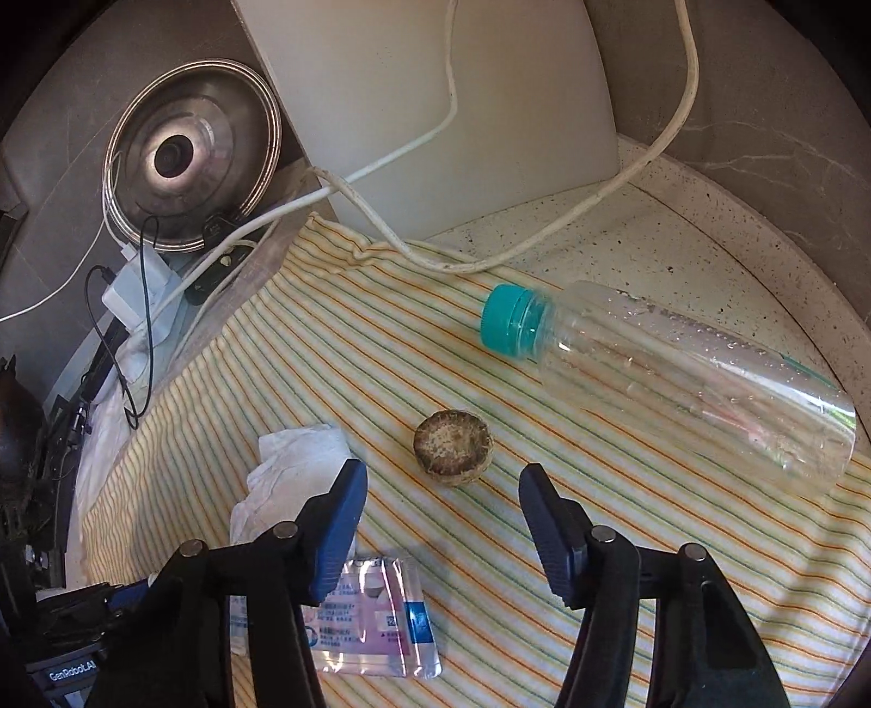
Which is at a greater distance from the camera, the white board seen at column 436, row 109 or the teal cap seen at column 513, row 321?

The white board

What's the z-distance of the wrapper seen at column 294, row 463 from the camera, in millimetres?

Approximately 144 mm

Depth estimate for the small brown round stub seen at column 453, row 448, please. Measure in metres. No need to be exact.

Approximately 0.13 m

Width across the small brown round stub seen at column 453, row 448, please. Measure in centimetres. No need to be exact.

Approximately 3 cm

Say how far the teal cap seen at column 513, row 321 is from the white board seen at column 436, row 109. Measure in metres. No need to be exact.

Approximately 0.18 m

